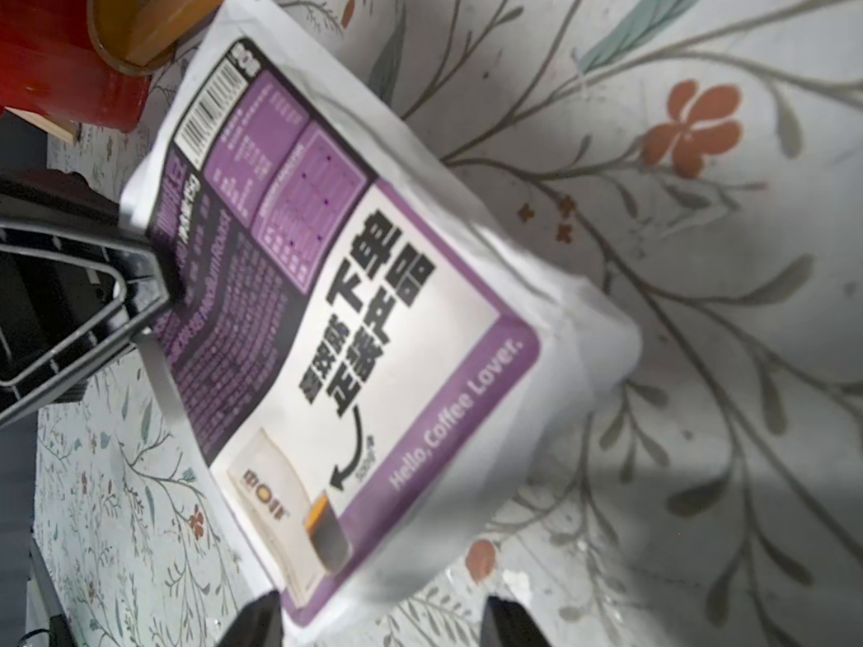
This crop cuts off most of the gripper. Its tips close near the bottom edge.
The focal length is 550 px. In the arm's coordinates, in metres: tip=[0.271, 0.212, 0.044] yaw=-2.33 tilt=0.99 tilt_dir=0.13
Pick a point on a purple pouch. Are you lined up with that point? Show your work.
Purple pouch: at (348, 343)
Going straight down, the gripper lands at: (521, 581)
Offset right in the image ~ -0.004 m
Offset up in the image ~ 0.046 m
Image right, in the arm's axes = (cos(yaw), sin(yaw)) = (cos(-2.33), sin(-2.33)) = (-0.688, -0.725)
Image up, in the arm's axes = (-sin(yaw), cos(yaw)) = (0.725, -0.688)
Move = offset right * image right + offset up * image up = -0.004 * (-0.688, -0.725) + 0.046 * (0.725, -0.688) = (0.036, -0.029) m
New position = tip + move = (0.271, 0.212) + (0.036, -0.029) = (0.307, 0.183) m
Distance to move = sqrt(0.036**2 + (-0.029)**2) = 0.046 m
Lined up (within 0.02 m)? 0.046 >= 0.02, so no
